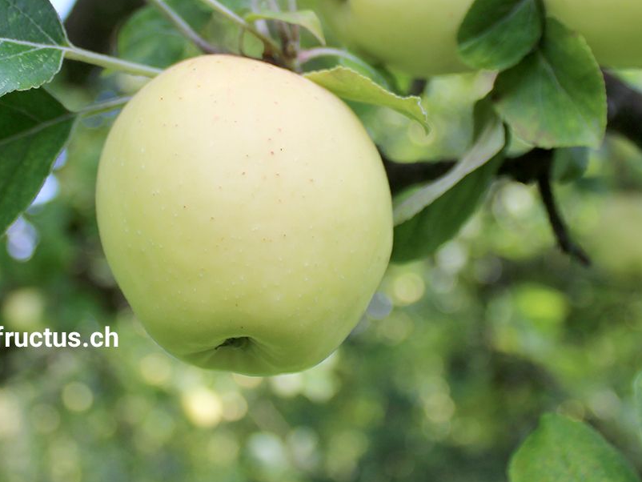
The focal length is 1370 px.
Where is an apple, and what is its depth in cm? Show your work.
Position in the image: (243, 214)
Endpoints: (182, 63), (304, 366)
Apparent size = sqrt((304 - 182)^2 + (366 - 63)^2) = 327 px
True size: about 7.1 cm
Distance = focal length * true size / apparent size = 1370 * 7.1 / 327 = 29.7 cm
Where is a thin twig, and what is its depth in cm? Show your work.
Position in the image: (559, 221)
Endpoints: (538, 174), (585, 267)
Apparent size = sqrt((585 - 538)^2 + (267 - 174)^2) = 104 px
True size: about 3.0 cm
Distance = focal length * true size / apparent size = 1370 * 3.0 / 104 = 39.5 cm
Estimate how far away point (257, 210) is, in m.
0.291
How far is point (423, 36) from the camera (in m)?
0.358
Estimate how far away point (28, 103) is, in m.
0.349
